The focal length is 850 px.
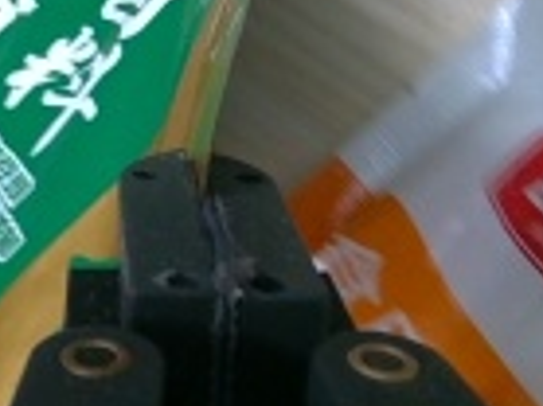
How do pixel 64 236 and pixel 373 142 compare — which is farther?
pixel 373 142

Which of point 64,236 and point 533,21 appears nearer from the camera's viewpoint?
point 64,236

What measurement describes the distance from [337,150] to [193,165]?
68mm

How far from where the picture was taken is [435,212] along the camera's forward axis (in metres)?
0.16

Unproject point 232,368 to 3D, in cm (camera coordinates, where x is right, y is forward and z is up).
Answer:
(-0.4, 8.0, -1.5)

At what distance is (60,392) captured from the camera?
2.60 inches

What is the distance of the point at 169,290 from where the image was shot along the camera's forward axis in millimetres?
79

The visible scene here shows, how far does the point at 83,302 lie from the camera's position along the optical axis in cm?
9.0

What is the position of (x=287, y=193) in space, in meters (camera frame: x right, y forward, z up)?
(0.002, 0.178, 0.002)

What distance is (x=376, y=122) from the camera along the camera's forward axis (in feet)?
0.57

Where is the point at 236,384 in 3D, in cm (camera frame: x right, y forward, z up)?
(-0.4, 8.1, -1.7)

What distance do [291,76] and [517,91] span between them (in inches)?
1.74

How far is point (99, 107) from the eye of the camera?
15.6 centimetres

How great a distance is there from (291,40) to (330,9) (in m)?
0.01

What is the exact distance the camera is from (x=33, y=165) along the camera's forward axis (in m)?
0.16

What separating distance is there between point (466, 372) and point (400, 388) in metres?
0.07

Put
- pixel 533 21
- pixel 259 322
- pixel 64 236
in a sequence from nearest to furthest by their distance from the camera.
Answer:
pixel 259 322
pixel 64 236
pixel 533 21

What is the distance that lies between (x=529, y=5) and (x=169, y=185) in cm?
9.8

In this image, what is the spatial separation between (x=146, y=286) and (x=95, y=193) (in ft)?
0.22

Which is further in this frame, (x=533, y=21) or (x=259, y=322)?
(x=533, y=21)

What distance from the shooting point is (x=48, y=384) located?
67 mm

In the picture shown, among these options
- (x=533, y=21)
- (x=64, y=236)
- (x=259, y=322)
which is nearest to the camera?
(x=259, y=322)

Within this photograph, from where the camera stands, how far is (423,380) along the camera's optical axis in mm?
72
